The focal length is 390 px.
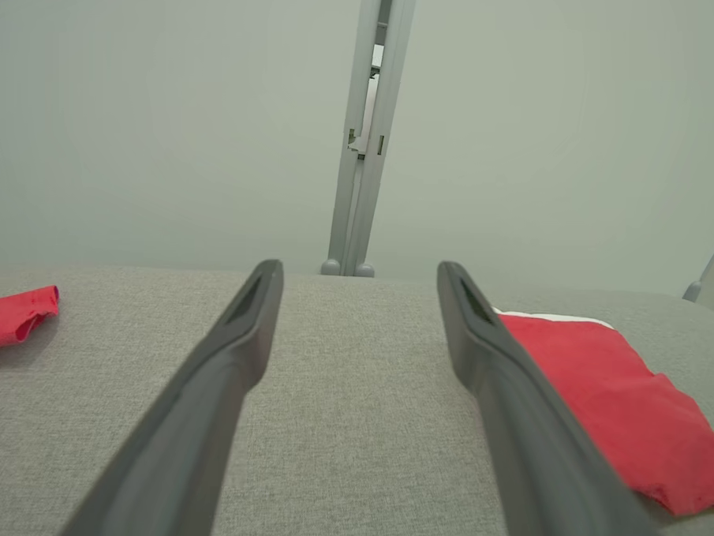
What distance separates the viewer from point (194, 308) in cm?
36.4

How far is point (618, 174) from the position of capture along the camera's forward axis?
2.739ft

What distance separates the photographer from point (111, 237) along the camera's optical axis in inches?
27.37

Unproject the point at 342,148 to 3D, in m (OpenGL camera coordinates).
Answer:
(-0.028, 0.222, -0.705)

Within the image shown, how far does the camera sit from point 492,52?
665 mm

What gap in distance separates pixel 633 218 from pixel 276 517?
1.009 meters

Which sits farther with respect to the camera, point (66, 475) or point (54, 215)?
point (54, 215)

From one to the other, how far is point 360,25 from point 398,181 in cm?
27.5

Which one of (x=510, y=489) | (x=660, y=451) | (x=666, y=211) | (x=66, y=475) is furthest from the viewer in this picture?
(x=666, y=211)

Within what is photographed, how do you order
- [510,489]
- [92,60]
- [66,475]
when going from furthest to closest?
[92,60] → [66,475] → [510,489]

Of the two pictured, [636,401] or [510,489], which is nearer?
[510,489]

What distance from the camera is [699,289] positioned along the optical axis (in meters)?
1.051

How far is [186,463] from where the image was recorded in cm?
5.9

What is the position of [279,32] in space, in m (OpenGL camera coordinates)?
(-0.124, 0.380, -0.596)

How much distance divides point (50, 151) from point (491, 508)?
77.7cm

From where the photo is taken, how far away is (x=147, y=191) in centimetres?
67.1

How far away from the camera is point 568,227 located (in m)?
0.874

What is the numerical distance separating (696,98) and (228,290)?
1010 millimetres

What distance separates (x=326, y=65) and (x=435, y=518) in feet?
2.112

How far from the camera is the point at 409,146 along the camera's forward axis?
2.351 ft

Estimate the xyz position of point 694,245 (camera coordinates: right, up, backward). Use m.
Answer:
(0.869, 0.059, -0.981)

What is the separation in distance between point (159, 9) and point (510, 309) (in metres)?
0.661

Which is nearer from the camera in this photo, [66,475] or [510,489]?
[510,489]
